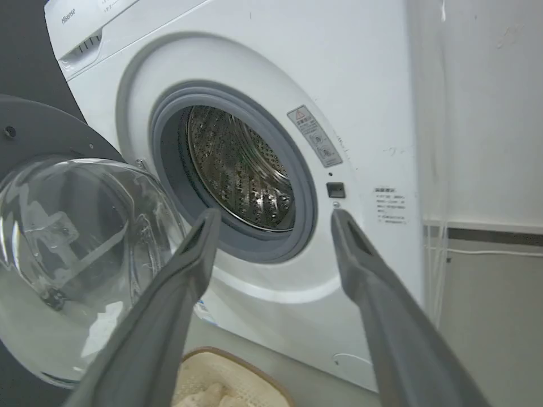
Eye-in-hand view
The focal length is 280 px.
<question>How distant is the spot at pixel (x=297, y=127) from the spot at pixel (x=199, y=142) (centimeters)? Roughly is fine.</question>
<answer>32</answer>
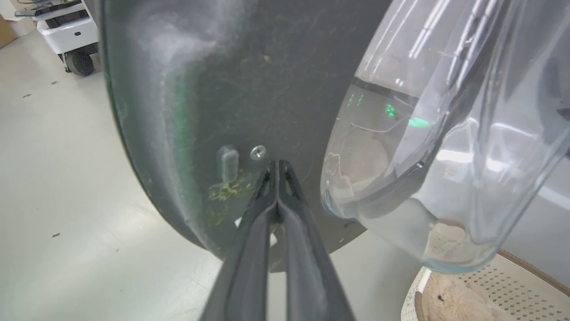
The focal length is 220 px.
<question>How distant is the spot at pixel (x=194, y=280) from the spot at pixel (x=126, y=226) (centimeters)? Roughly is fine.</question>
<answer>25</answer>
